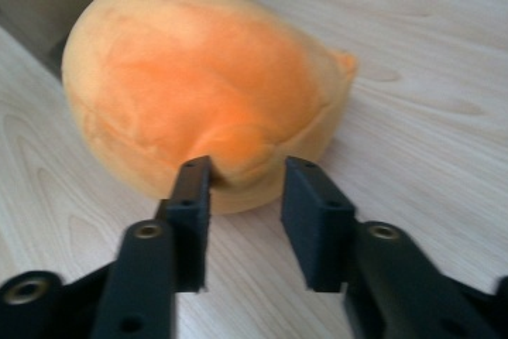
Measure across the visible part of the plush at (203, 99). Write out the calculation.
Real size ≈ 14.1 cm
Opposite edges: (63, 54), (329, 140)
Size in pixels = √((329 - 63)² + (140 - 54)²) = 280 px
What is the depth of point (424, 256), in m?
0.06
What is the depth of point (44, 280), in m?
0.06
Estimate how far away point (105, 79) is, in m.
0.14
